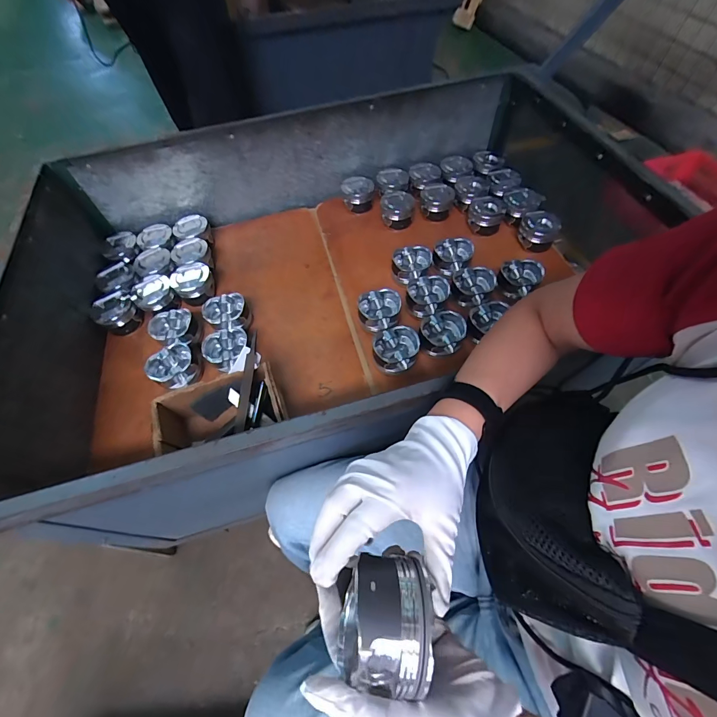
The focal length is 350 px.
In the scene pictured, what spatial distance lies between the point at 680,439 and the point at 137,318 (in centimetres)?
86.6

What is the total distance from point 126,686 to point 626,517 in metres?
1.10

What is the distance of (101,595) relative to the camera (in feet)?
2.98

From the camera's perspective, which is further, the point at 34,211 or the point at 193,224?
the point at 193,224

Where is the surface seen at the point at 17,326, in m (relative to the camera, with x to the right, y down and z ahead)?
(-0.540, -0.050, 0.548)

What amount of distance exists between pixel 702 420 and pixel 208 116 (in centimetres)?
135.8

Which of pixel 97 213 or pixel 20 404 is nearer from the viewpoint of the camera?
pixel 20 404

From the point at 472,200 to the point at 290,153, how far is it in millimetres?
445

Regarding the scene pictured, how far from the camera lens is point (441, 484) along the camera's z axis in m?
0.28

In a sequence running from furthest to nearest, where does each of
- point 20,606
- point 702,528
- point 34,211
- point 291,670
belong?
point 20,606, point 34,211, point 291,670, point 702,528

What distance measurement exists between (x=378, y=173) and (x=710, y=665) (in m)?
0.96

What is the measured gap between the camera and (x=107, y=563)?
0.95 metres

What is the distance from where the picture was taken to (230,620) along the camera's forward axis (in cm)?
86.2

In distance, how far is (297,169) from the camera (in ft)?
2.76

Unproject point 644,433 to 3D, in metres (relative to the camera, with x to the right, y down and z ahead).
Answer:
(0.182, 0.048, 0.220)

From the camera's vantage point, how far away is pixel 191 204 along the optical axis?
0.84 m

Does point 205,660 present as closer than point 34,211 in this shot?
No

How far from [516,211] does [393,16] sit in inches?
32.67

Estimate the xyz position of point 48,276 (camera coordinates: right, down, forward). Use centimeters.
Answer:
(-57.1, -15.2, 63.7)

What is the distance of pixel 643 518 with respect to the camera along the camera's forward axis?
0.21 metres

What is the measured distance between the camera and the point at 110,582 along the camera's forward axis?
36.35 inches

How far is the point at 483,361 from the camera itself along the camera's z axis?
1.198 feet

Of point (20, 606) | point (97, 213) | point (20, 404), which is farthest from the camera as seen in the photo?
point (20, 606)
